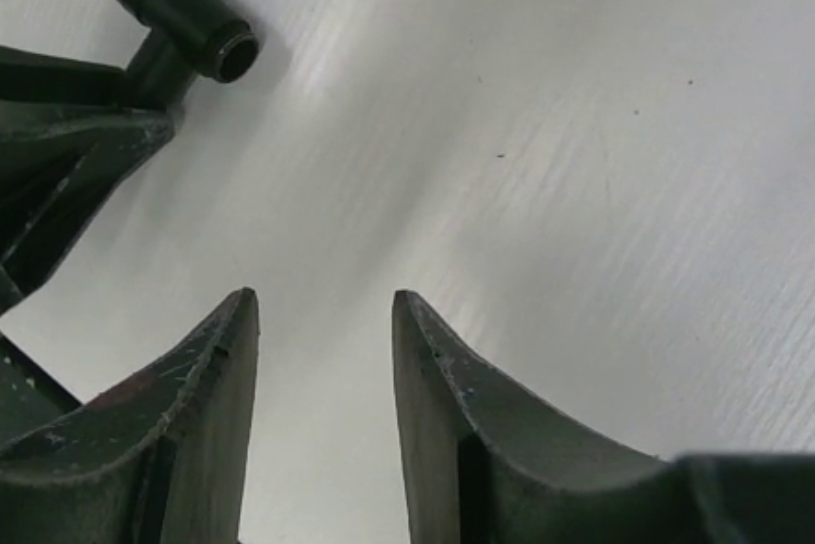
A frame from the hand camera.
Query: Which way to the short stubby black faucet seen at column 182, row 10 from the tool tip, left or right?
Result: Easy: left.
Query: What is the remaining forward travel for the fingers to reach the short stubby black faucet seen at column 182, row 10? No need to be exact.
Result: It's 12 cm.
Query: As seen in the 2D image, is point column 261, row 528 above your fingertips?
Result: No.
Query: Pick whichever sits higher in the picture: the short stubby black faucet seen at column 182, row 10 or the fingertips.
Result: In the picture, the short stubby black faucet seen at column 182, row 10 appears higher than the fingertips.
